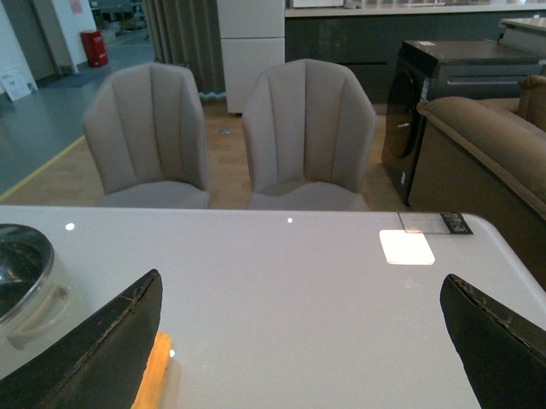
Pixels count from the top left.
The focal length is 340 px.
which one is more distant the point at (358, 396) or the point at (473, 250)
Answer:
The point at (473, 250).
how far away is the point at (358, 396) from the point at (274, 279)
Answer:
229mm.
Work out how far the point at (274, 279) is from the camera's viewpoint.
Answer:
589mm.
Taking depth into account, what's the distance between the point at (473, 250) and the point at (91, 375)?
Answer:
715mm.
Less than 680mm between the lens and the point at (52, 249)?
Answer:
Yes.
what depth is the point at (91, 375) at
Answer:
67mm.
